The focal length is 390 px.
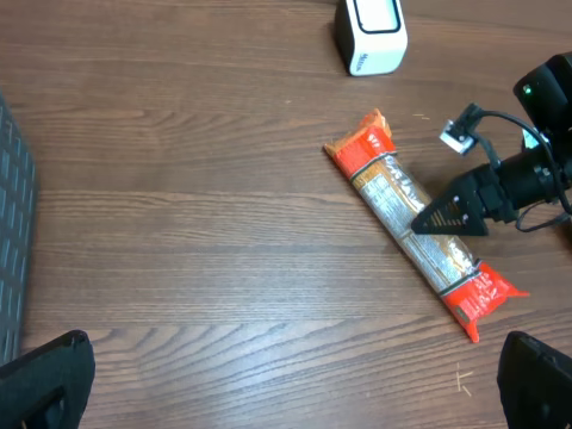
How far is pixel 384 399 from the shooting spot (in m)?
0.420

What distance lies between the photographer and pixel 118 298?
416mm

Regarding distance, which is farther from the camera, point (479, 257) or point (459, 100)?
point (459, 100)

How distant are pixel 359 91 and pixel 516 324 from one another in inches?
15.50

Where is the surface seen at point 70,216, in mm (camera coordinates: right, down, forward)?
(-246, 2, 443)

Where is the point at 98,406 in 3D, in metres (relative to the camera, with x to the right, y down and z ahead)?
(-0.182, 0.186, 0.373)

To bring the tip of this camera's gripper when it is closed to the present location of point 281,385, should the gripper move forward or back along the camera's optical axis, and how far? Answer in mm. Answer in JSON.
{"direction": "forward", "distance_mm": 314}

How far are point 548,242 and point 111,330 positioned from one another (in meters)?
0.580

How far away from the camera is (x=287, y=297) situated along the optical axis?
0.448 meters

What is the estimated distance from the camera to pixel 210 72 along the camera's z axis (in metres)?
0.563

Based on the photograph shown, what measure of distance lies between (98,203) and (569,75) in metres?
0.515

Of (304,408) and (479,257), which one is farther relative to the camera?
(479,257)

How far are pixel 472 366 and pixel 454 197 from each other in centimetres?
20.9

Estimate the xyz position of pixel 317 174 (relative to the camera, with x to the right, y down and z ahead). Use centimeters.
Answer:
(4.3, -5.4, 52.3)

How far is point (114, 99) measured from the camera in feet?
1.693

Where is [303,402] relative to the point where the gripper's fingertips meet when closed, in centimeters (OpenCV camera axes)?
(1.8, 16.4, 31.1)

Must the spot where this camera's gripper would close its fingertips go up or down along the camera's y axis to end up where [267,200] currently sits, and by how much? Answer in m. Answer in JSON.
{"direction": "up", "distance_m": 0.051}

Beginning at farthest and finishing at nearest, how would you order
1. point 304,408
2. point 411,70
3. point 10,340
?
point 411,70 > point 304,408 > point 10,340

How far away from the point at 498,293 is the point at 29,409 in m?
0.483

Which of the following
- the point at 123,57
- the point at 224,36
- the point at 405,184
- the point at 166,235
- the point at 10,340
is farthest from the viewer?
the point at 224,36

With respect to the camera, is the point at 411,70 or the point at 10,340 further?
the point at 411,70

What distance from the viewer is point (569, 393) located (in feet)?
0.217

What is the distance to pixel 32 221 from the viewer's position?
16.50 inches

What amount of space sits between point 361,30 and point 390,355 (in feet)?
1.466

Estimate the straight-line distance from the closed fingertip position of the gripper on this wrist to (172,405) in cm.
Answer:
34.8

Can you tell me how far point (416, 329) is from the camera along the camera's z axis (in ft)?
1.506

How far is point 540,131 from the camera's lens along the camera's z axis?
1.309 ft
